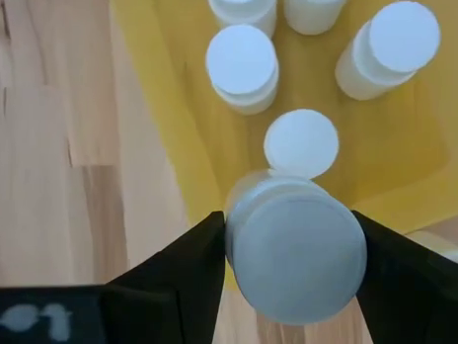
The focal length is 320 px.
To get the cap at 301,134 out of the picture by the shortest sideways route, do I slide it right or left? right
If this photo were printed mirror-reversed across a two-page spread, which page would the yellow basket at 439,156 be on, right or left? left
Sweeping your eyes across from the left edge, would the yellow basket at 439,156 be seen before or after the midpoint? after
